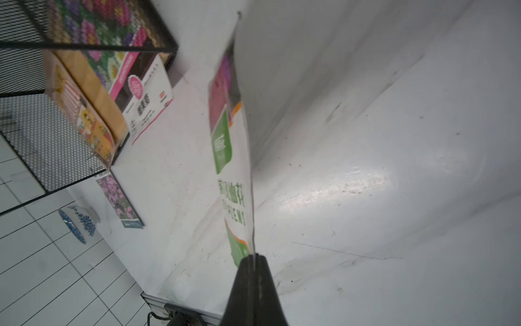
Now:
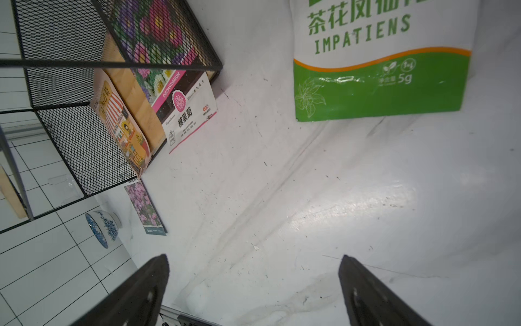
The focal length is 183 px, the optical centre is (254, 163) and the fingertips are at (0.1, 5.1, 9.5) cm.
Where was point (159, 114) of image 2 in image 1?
[118, 102]
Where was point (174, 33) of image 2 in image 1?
[120, 9]
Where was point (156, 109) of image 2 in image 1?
[114, 96]
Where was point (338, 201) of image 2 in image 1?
[301, 189]
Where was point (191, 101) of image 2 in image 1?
[148, 88]
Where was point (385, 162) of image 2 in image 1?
[343, 149]
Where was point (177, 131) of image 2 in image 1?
[138, 120]
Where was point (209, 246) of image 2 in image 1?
[185, 237]
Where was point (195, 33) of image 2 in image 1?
[144, 9]
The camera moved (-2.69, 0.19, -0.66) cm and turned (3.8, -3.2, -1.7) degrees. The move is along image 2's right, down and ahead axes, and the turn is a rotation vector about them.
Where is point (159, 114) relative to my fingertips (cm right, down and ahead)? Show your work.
In image 1: (118, 102)
Lens distortion: small
Corrected for the turn = (118, 102) rotated by (-3.8, 3.2, 1.7) degrees = (137, 114)
Shift in x = 137 - 159 = -22 px
Pixels from centre = 137 - 254 = -117 px
Depth = (focal length * move right - pixels from centre * move ahead) / shift = (183 * (-2.69) - (-117) * (-0.66)) / (-22) = (-492.27 - 77.22) / (-22) = -569.49 / (-22) = 25.9 cm
Right of the camera: about -13.5 cm
Down from the camera: about -6.4 cm
From the fingertips = (right, down, depth) - fingertips = (-13.5, -6.4, 25.9) - (0.1, 5.1, 9.5) = (-13.6, -11.5, 16.4) cm
Would the fingertips close on that exact spot? no
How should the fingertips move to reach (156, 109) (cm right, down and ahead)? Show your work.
In image 1: (114, 96)
Lens distortion: small
Corrected for the turn = (114, 96) rotated by (-3.8, 3.2, 1.7) degrees = (134, 108)
Shift in x = 134 - 156 = -22 px
Pixels from centre = 134 - 254 = -120 px
Depth = (focal length * move right - pixels from centre * move ahead) / shift = (183 * (-2.69) - (-120) * (-0.66)) / (-22) = (-492.27 - 79.2) / (-22) = -571.47 / (-22) = 26.0 cm
Right of the camera: about -13.9 cm
Down from the camera: about -7.2 cm
From the fingertips = (right, down, depth) - fingertips = (-13.9, -7.2, 26.0) - (0.1, 5.1, 9.5) = (-14.0, -12.3, 16.5) cm
Would the fingertips close on that exact spot? no
